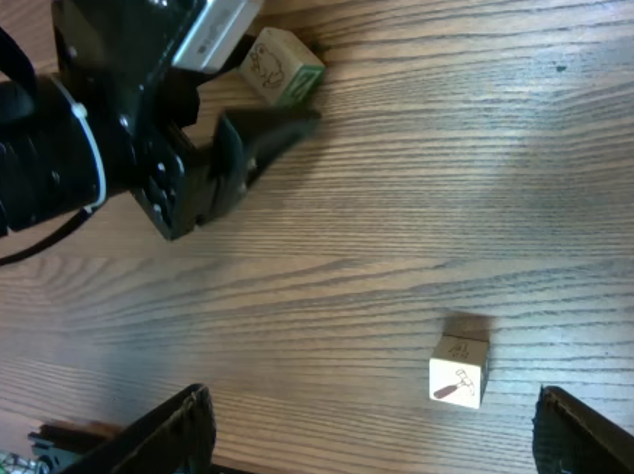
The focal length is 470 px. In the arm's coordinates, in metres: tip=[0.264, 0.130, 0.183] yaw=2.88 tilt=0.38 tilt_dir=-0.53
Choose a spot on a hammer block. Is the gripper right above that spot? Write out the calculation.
Hammer block: at (457, 380)
Spot straight below the gripper: (495, 199)
Error right in the picture ~ -0.009 m
Error up in the picture ~ -0.103 m
Picture right, in the arm's axes = (cos(yaw), sin(yaw)) = (cos(2.88), sin(2.88)) = (-0.966, 0.259)
Picture up, in the arm's axes = (-sin(yaw), cos(yaw)) = (-0.259, -0.966)
Move = error right * picture right + error up * picture up = -0.009 * (-0.966, 0.259) + (-0.103) * (-0.259, -0.966) = (0.035, 0.097) m
Goal = tip + move = (0.264, 0.130) + (0.035, 0.097) = (0.299, 0.227) m
Distance to move = sqrt(0.035**2 + 0.097**2) = 0.103 m
Lined up (within 0.02 m)? 0.103 >= 0.02, so no
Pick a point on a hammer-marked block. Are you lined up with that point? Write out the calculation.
Hammer-marked block: at (280, 67)
Spot straight below the gripper: (495, 199)
Error right in the picture ~ -0.117 m
Error up in the picture ~ 0.069 m
Picture right, in the arm's axes = (cos(yaw), sin(yaw)) = (cos(2.88), sin(2.88)) = (-0.966, 0.259)
Picture up, in the arm's axes = (-sin(yaw), cos(yaw)) = (-0.259, -0.966)
Move = error right * picture right + error up * picture up = -0.117 * (-0.966, 0.259) + 0.069 * (-0.259, -0.966) = (0.095, -0.097) m
Goal = tip + move = (0.264, 0.130) + (0.095, -0.097) = (0.359, 0.033) m
Distance to move = sqrt(0.095**2 + (-0.097)**2) = 0.136 m
Lined up (within 0.02 m)? 0.136 >= 0.02, so no
